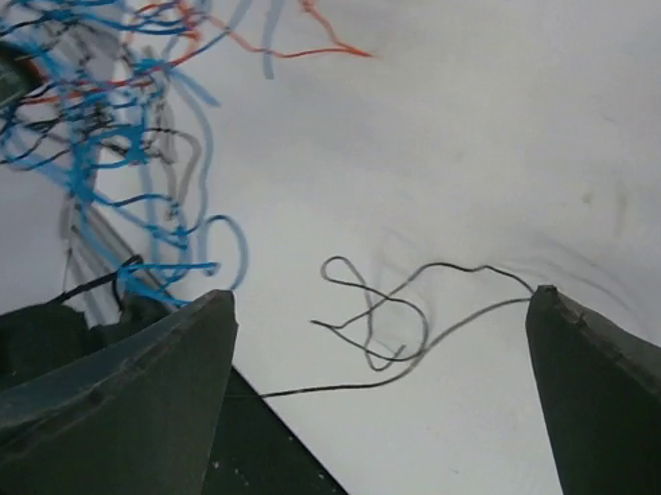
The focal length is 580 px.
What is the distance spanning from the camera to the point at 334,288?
15.16 inches

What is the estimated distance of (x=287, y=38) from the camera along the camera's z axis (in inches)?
16.42

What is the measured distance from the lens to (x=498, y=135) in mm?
287

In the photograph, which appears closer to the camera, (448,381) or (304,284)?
(448,381)

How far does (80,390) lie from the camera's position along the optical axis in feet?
0.28

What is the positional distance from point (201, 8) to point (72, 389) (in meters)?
0.48

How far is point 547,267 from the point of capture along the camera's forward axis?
26.9cm

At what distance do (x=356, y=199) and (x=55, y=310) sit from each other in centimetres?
30.8

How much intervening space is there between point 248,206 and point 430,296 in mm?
190

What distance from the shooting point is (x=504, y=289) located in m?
0.29

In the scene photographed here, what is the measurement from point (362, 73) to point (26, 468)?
327 mm

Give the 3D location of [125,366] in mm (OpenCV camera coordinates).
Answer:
(-32, 19, 96)

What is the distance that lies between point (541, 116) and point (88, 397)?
0.24 metres

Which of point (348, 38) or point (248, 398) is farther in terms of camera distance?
point (248, 398)

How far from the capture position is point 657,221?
23.0cm

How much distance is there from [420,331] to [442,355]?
19 millimetres

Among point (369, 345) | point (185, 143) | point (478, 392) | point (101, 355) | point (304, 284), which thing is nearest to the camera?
point (101, 355)

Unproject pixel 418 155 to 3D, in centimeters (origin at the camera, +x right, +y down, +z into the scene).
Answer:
(5.0, -5.4, 32.9)

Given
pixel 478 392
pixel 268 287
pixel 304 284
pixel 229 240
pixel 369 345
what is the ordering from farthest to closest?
pixel 229 240, pixel 268 287, pixel 304 284, pixel 369 345, pixel 478 392

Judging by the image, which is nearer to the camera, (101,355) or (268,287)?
(101,355)

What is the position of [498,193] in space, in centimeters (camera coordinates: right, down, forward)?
(8.5, -2.8, 28.8)

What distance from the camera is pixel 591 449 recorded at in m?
0.10

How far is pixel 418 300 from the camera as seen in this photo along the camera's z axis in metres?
0.33
